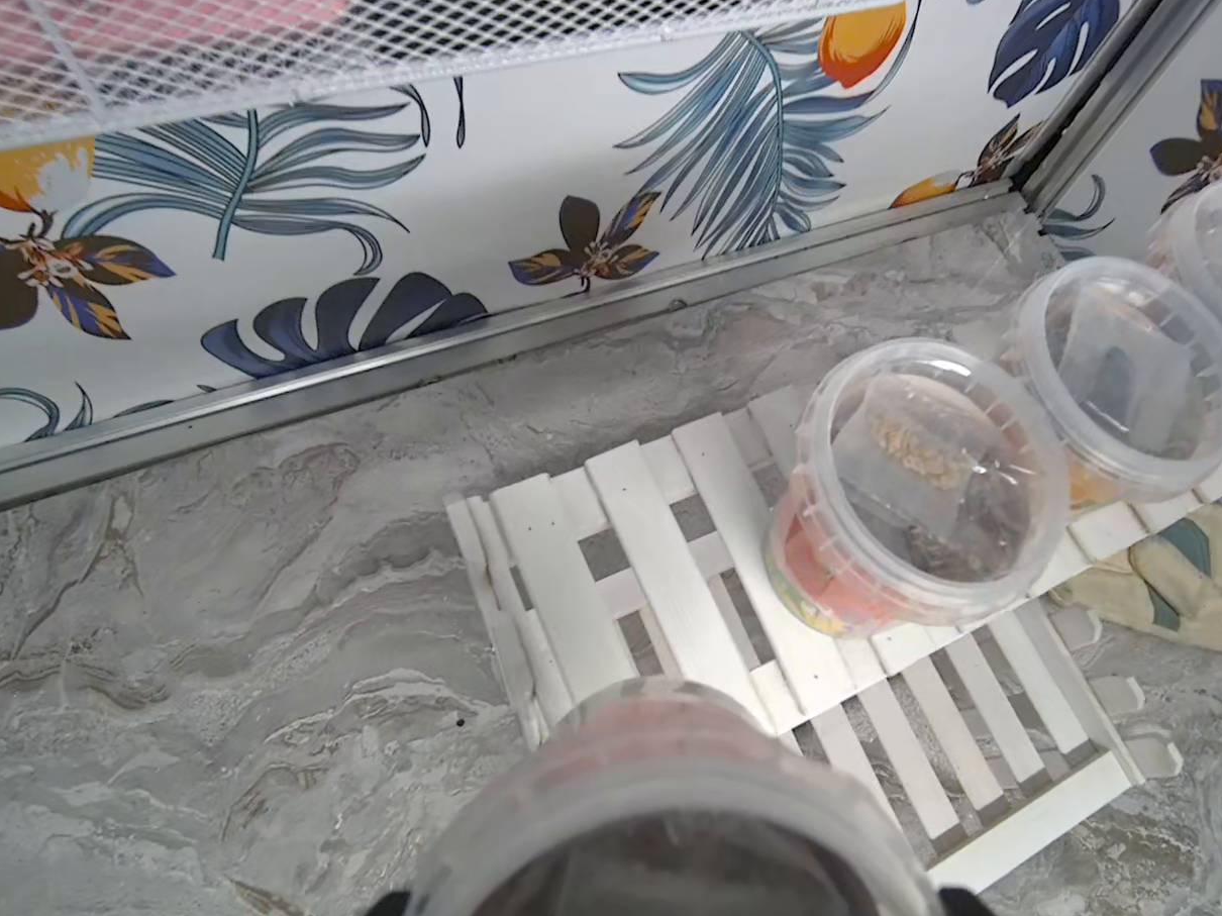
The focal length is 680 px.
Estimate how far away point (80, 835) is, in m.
0.393
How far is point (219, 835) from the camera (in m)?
0.405
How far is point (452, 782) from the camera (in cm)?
43.7
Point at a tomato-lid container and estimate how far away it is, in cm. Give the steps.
Location: (925, 504)
Endpoints: (795, 462), (1060, 537)
Span in the image = sqrt((1060 - 795)**2 + (537 - 462)**2) = 275 px
Actual span ~ 6.8 cm
Distance from the camera = focal length * actual span / span in the image = 680 * 6.8 / 275 = 16.8 cm
